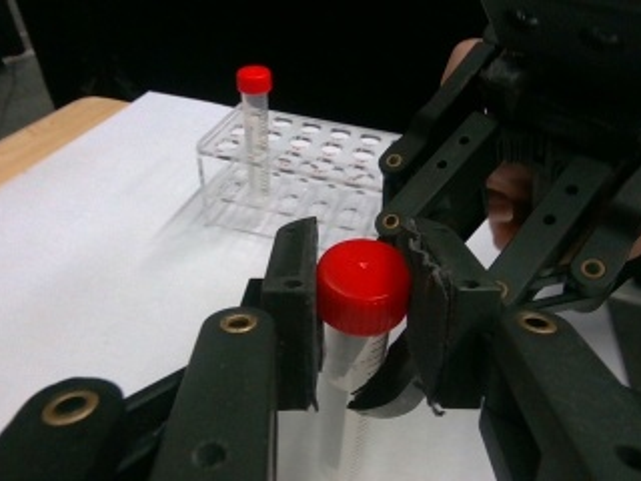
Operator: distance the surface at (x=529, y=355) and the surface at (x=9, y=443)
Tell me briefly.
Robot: Roughly 68 mm in a straight line.
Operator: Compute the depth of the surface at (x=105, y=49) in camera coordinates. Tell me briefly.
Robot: Around 1271 mm.
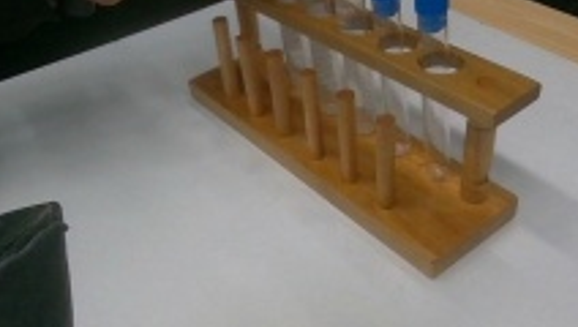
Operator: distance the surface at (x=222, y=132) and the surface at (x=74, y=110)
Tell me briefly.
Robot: Roughly 125 mm in a straight line.
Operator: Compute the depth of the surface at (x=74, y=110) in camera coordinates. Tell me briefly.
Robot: Around 455 mm.
